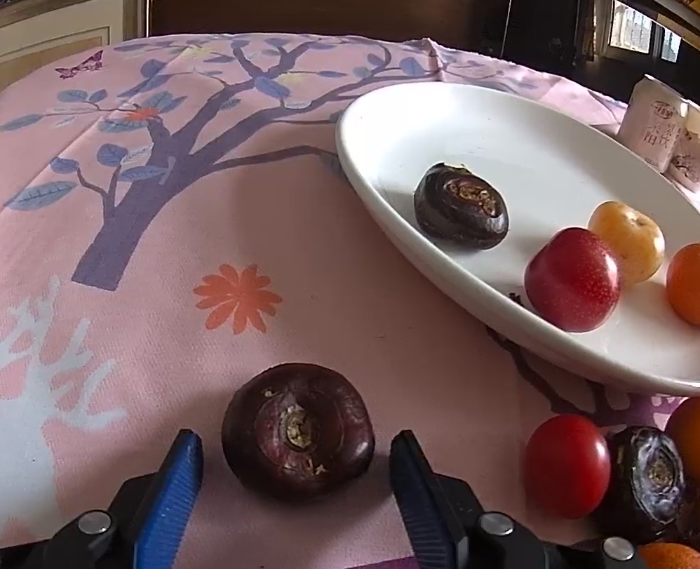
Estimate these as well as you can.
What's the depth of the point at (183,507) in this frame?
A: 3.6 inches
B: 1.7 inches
A: 3.6 inches
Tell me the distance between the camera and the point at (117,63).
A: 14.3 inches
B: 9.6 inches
A: 14.3 inches
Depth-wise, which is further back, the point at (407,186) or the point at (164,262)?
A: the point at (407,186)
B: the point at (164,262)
A: the point at (407,186)
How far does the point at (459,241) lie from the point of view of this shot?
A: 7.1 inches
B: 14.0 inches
A: 7.1 inches
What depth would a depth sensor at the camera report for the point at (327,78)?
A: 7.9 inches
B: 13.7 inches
B: 13.7 inches
